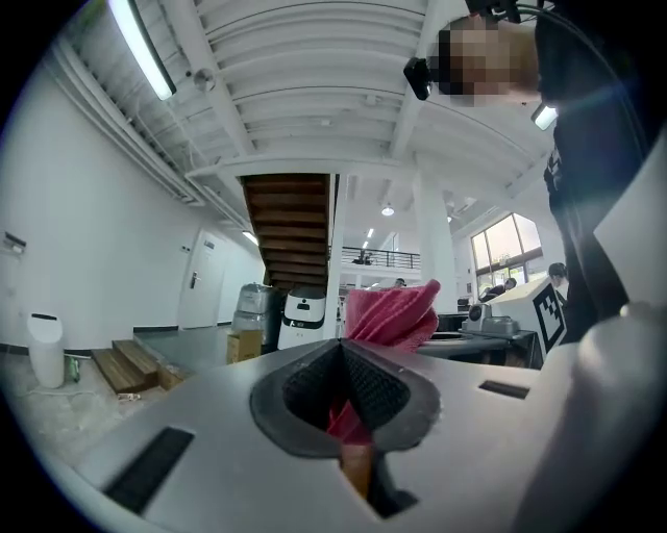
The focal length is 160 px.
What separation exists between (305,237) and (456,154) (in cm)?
245.7

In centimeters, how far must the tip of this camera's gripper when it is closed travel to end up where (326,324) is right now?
128.2

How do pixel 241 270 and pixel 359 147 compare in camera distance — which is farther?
pixel 241 270

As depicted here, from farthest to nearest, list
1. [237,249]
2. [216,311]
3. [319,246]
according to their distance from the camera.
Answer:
1. [237,249]
2. [216,311]
3. [319,246]

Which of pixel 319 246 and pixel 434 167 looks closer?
pixel 434 167

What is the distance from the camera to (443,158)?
149.9cm

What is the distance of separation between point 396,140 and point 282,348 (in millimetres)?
2725

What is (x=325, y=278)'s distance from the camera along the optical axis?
120.98 inches

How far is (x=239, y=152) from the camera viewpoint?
1438 mm

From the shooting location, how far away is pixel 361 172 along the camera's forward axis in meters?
1.649

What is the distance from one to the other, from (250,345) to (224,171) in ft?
7.281

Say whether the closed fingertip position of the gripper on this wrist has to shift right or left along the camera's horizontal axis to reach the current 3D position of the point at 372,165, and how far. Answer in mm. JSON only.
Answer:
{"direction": "right", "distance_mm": 381}

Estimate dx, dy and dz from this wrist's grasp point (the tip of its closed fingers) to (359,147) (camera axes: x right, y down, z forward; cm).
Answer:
(23.6, -131.5, 138.2)

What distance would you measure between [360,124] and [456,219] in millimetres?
7075

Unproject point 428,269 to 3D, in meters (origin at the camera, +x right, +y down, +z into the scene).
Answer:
(0.820, 0.062, 1.286)

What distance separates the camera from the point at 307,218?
7.663 feet

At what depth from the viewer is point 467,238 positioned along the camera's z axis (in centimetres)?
609.8

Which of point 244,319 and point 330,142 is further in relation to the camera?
point 244,319

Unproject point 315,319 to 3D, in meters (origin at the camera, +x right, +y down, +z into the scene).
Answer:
(-0.273, 0.727, 1.927)

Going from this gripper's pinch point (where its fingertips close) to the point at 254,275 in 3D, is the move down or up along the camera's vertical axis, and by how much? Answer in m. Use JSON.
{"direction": "down", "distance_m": 0.316}

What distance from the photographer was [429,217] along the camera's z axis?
1309 mm

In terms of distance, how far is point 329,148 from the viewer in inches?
58.88

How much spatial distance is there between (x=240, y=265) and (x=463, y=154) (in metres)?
5.174

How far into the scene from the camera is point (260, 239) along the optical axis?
259.3 cm

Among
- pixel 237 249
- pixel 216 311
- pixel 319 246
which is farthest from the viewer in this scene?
pixel 237 249

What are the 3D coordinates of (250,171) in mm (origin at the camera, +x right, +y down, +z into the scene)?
(-1081, -1147, 1674)

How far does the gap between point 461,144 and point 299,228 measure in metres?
2.509
